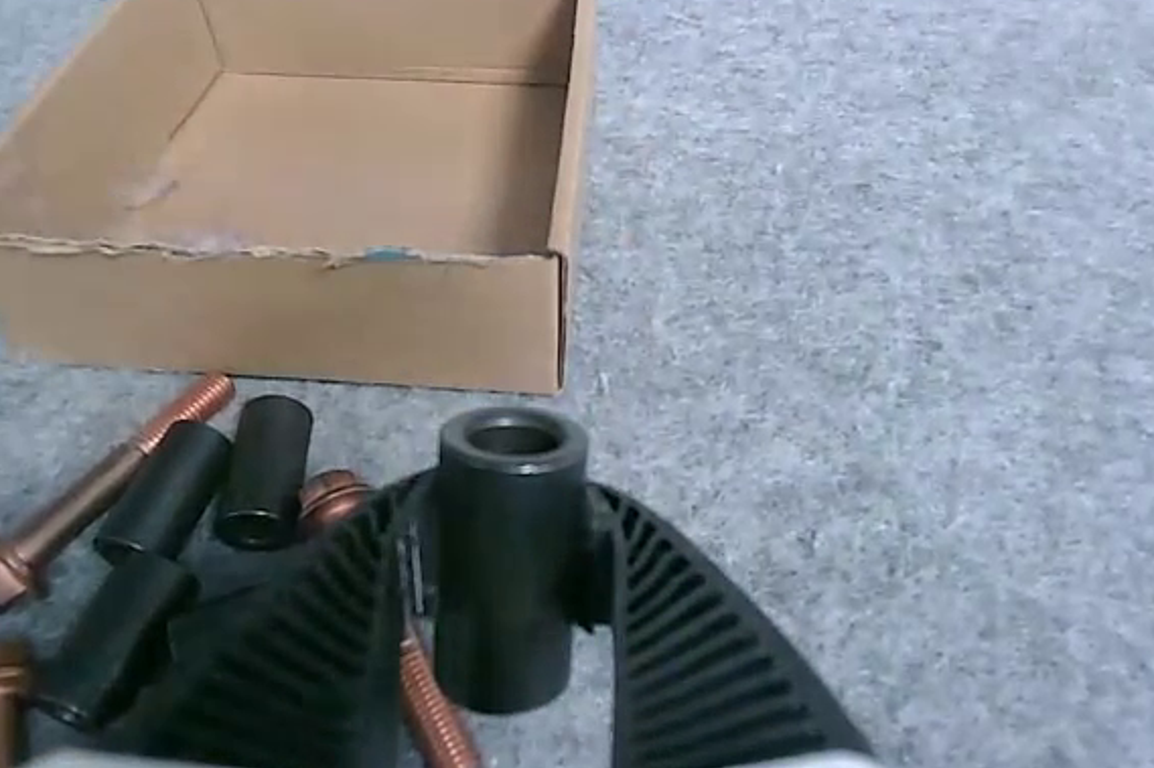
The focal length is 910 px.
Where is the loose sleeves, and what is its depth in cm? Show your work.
Pixel: (262, 471)
Endpoints: (253, 549), (273, 397)
Size in pixels = √((273 - 253)² + (549 - 397)²) = 153 px
Physical size ≈ 3.7 cm
Distance = focal length × physical size / size in pixels = 910 × 3.7 / 153 = 22.0 cm
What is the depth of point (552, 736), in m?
0.185
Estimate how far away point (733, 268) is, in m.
0.278
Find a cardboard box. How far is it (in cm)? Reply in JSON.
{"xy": [266, 315], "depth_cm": 22.5}
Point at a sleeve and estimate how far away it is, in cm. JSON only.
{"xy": [489, 590], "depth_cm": 11.7}
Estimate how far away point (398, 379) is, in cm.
24.2
